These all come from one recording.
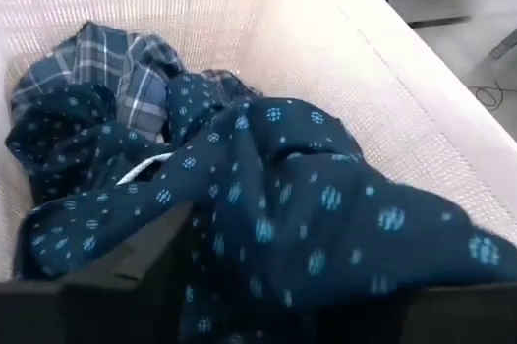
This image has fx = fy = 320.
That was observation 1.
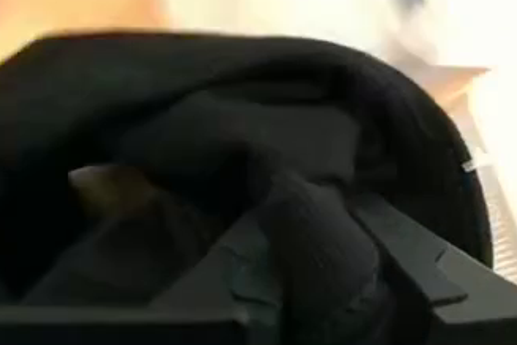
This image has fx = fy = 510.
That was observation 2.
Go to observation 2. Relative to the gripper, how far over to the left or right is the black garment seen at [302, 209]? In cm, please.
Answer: Left by 0.6 cm.
